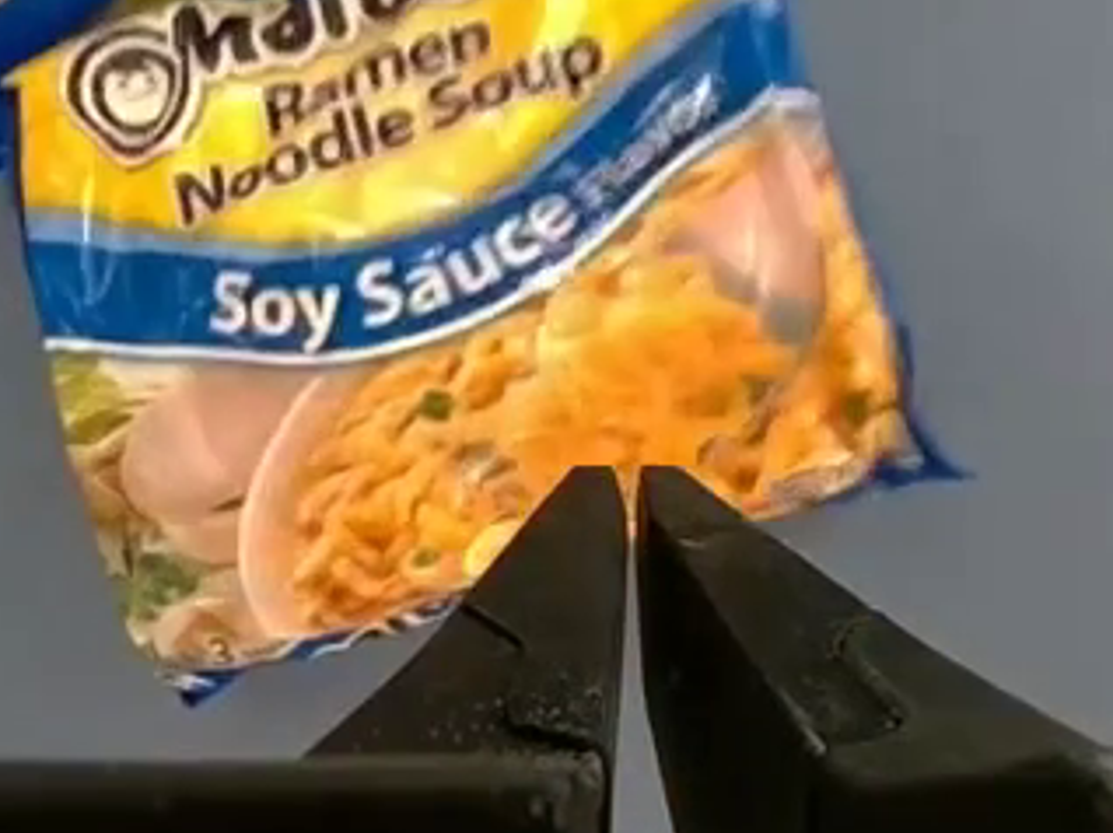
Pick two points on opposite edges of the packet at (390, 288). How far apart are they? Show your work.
Physical size: about 11.5 cm
Opposite edges: (58, 394), (828, 149)
Apparent size = sqrt((828 - 58)^2 + (394 - 149)^2) = 808 px
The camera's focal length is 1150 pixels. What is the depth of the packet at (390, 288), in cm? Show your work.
Depth = focal length * physical size / apparent size = 1150 * 11.5 / 808 = 16.4 cm
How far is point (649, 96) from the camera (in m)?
0.164
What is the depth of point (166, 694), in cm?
18.4
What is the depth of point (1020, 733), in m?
0.060
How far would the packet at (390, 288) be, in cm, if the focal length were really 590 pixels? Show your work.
Depth = focal length * physical size / apparent size = 590 * 11.5 / 808 = 8.4 cm
